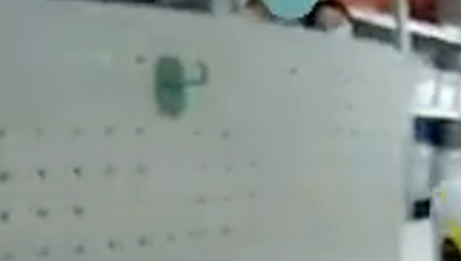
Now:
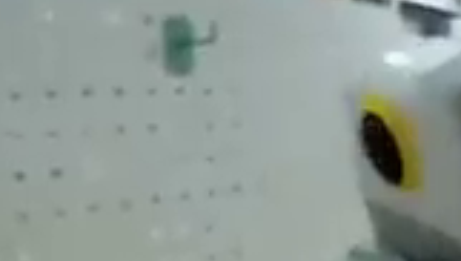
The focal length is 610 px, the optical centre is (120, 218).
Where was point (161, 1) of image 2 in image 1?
[158, 41]
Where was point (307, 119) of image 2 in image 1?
[306, 161]
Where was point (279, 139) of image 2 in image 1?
[276, 181]
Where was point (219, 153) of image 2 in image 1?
[213, 196]
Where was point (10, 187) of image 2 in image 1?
out of view
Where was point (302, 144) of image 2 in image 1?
[299, 187]
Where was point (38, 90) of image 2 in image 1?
[30, 130]
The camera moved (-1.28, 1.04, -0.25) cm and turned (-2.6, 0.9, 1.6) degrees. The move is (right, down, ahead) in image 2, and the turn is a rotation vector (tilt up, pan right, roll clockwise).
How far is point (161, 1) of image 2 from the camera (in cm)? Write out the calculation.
Match in image 1: (158, 41)
Lens distortion: too large to triangulate
Estimated depth ≈ 42.3 cm
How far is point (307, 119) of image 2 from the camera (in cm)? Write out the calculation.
Match in image 1: (306, 161)
Lens distortion: too large to triangulate
Estimated depth ≈ 51.0 cm
